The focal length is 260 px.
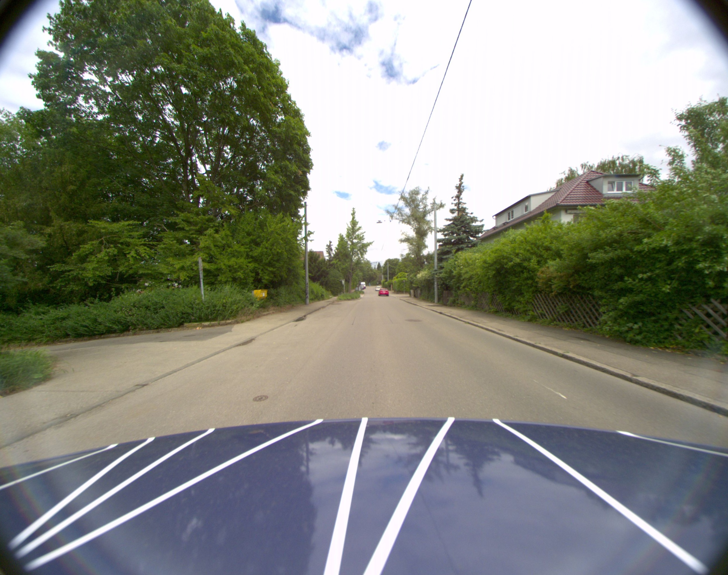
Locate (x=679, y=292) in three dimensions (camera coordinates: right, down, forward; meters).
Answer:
(6.26, 0.05, 5.10)

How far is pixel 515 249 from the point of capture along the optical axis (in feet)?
33.9

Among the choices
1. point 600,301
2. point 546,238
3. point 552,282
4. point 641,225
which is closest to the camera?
point 641,225

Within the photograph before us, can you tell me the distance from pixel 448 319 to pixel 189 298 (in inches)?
473

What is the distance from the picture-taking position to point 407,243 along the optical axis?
4101 cm

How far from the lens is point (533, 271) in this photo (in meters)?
9.61

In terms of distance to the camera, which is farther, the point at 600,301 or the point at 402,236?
the point at 402,236

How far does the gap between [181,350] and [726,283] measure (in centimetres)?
1217

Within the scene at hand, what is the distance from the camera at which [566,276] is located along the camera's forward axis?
288 inches

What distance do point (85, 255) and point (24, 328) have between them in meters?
3.47

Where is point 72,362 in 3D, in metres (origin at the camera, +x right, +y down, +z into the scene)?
(-7.55, 1.87, 6.58)

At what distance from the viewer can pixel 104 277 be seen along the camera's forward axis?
1113cm

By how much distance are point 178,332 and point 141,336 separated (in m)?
1.49

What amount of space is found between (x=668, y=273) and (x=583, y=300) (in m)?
2.80

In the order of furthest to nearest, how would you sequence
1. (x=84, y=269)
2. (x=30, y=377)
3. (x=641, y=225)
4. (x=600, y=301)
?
(x=84, y=269)
(x=600, y=301)
(x=641, y=225)
(x=30, y=377)

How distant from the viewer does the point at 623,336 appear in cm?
601

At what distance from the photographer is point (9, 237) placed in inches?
230

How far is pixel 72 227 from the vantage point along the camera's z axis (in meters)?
11.0

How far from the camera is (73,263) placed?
36.0ft

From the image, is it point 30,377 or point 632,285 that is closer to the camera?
point 30,377

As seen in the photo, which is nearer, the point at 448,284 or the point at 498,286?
the point at 498,286

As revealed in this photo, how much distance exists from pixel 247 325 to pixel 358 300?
809 inches

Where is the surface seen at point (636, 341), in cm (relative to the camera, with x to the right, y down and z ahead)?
(625, 118, 590)
